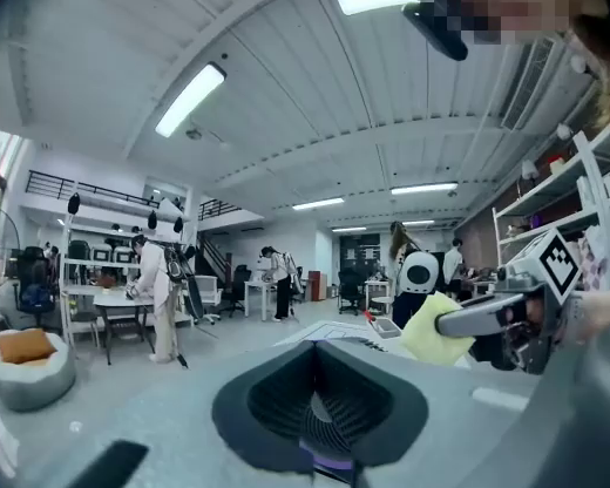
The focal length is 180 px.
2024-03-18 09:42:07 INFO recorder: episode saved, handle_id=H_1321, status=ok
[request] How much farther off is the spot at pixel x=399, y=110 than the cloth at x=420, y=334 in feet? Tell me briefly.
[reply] Roughly 5 ft farther from the camera.
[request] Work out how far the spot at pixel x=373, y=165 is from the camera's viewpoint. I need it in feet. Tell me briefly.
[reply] About 10 ft from the camera.
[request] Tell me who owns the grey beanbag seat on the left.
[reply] Can't tell from the photo
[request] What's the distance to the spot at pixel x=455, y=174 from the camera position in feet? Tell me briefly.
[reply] Approximately 9 ft.
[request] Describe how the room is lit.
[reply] Brightly, by ceiling strip lights
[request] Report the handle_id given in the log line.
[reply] The handle_id is H_1321.
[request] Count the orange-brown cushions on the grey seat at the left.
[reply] One
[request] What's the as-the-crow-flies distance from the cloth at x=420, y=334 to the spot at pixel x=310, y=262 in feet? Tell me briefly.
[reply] About 16 ft.
